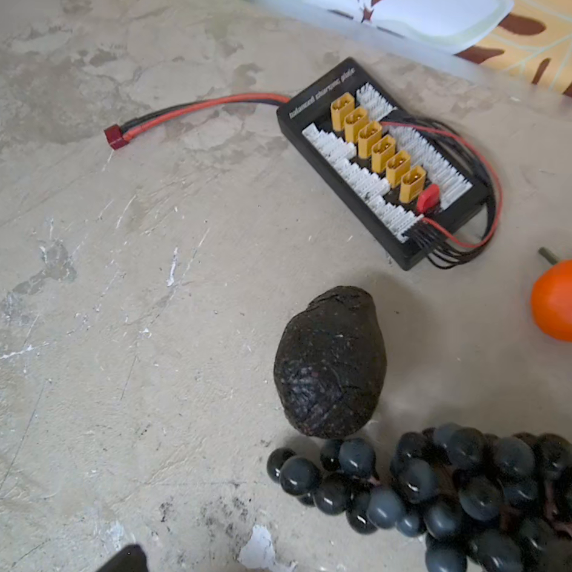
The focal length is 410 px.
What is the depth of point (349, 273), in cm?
26.2
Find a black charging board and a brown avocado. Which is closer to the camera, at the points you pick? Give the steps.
Black charging board: at (383, 163), depth ≈ 26.2 cm
Brown avocado: at (328, 361), depth ≈ 19.1 cm
Depths: 19.1 < 26.2
Answer: brown avocado
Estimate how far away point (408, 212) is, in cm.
25.4
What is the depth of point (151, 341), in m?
0.258
